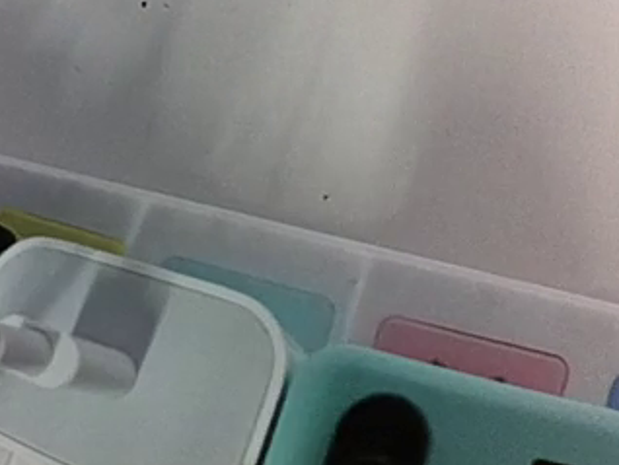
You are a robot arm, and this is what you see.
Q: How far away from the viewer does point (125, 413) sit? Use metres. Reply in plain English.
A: Point (125, 413) is at a depth of 0.072 m.
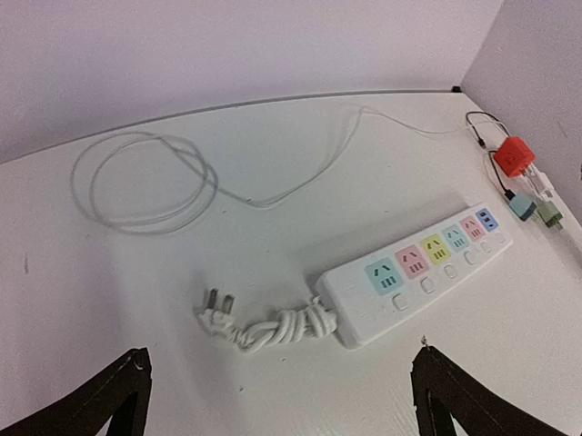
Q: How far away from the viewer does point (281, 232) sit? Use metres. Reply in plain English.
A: Point (281, 232) is at a depth of 0.341 m.
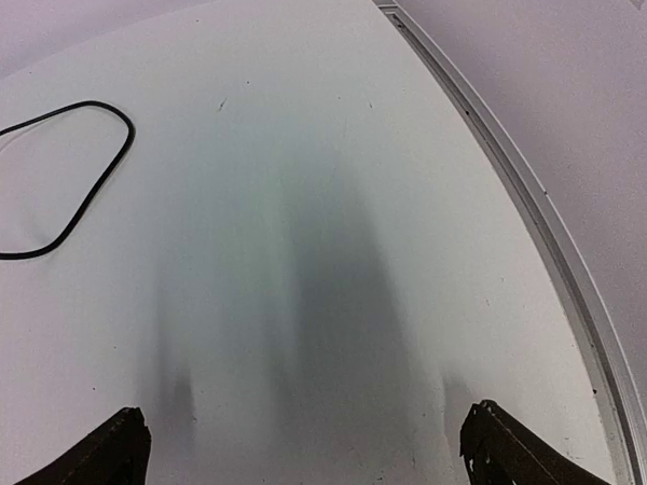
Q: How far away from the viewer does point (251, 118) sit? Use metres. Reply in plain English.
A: Point (251, 118) is at a depth of 0.203 m.
